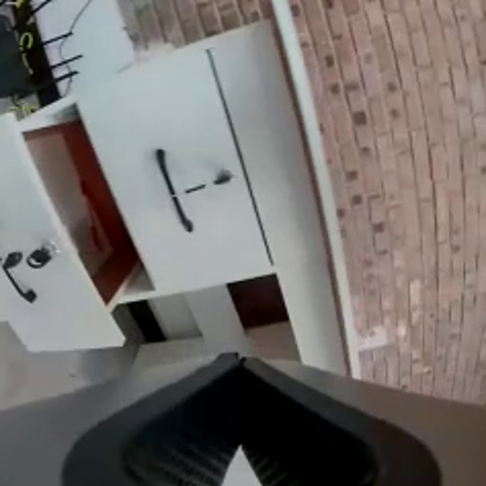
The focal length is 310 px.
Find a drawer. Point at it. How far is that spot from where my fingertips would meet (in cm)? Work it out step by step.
Where the fingertips would meet: at (260, 352), depth ≈ 11.0 cm
Drawer: at (158, 124), depth ≈ 36.2 cm
Ahead = object depth − fingertip depth = 36.2 − 11.0 = 25.2 cm
Right of the fingertips ≈ -10.6 cm
Down from the fingertips ≈ -15.9 cm
Straight-line distance = √(ahead² + right² + down²) = √(25.2² + (-10.6)² + (-15.9)²) = 31.6 cm
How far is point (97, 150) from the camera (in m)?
0.38
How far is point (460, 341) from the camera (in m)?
1.14
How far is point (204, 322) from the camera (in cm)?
102.0
